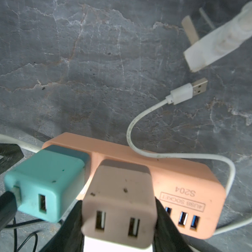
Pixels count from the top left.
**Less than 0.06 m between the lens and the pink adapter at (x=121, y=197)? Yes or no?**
no

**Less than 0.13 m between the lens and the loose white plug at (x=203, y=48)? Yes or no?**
yes

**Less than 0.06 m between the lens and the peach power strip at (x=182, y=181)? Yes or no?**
no

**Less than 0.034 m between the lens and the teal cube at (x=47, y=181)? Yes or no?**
no

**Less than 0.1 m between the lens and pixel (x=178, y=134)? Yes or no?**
no

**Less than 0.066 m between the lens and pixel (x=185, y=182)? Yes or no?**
no

